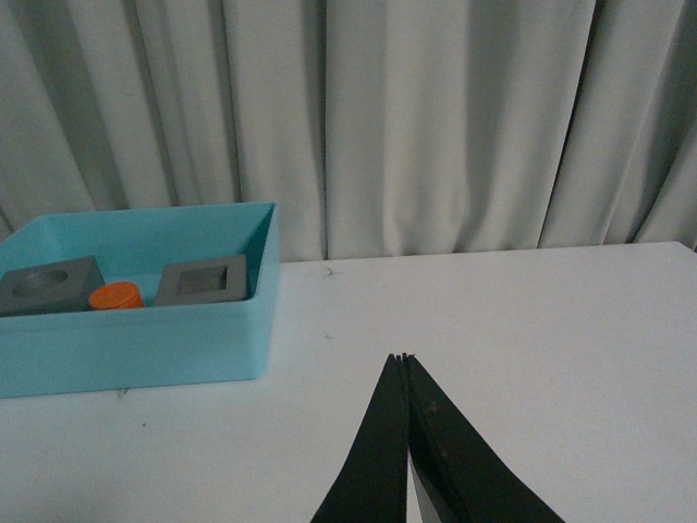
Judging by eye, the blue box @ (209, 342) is 0.411m from the camera.
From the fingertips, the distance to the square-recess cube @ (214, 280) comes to 0.397m.
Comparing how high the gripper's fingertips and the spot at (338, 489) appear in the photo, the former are higher.
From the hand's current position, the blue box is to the left.
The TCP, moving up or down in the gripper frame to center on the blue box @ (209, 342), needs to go 0.199m down.
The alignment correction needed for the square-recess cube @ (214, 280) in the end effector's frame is 0.155m to the left and 0.177m down.
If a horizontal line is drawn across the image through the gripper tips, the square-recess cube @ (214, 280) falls above it.
